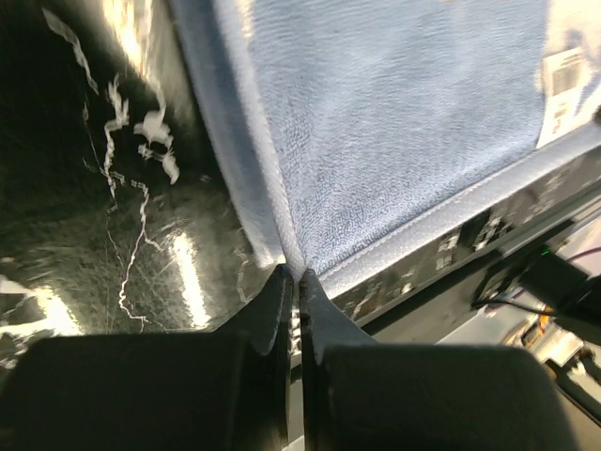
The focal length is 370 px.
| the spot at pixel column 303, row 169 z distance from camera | 16cm |
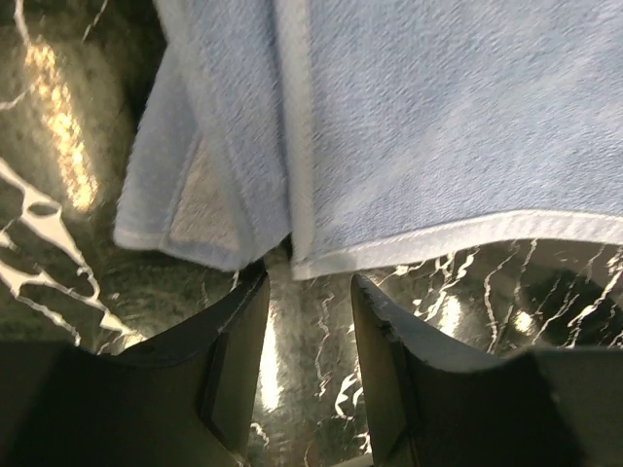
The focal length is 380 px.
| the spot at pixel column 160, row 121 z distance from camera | 11cm |
